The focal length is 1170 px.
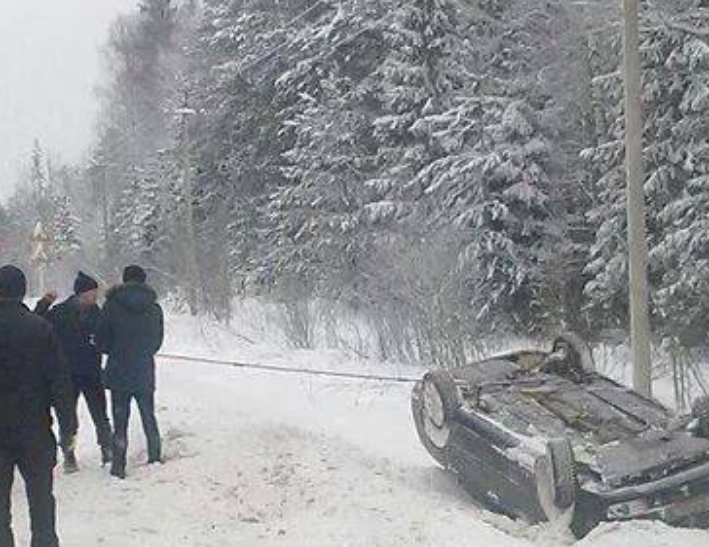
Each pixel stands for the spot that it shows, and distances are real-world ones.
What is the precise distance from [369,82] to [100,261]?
42343 millimetres

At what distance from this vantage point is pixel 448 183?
78.2ft

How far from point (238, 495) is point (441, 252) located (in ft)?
42.2

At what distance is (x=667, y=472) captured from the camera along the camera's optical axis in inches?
332

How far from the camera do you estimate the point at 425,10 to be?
2748cm

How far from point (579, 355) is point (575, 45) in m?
14.4

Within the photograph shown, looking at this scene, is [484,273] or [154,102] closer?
[484,273]

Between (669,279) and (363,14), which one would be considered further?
(363,14)

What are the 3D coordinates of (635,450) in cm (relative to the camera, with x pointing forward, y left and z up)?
(864, -210, -132)

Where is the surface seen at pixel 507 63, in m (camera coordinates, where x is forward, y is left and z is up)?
(25.78, -3.35, 4.60)

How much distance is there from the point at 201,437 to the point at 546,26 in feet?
54.8

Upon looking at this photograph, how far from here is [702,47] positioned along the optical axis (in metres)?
19.6

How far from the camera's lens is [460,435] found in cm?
959

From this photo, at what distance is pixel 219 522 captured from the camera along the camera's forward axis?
25.5ft

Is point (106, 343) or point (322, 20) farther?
point (322, 20)

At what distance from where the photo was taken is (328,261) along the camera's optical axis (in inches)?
1264

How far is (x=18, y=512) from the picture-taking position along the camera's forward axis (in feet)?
27.0

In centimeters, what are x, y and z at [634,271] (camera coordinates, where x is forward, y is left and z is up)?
(1267, -304, 2)

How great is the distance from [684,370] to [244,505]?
6.83 meters

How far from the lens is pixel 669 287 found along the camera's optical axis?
19.2m

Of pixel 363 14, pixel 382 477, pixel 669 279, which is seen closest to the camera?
pixel 382 477

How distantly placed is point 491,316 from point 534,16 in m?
6.83

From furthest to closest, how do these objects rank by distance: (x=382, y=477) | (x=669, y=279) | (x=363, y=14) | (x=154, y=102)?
1. (x=154, y=102)
2. (x=363, y=14)
3. (x=669, y=279)
4. (x=382, y=477)
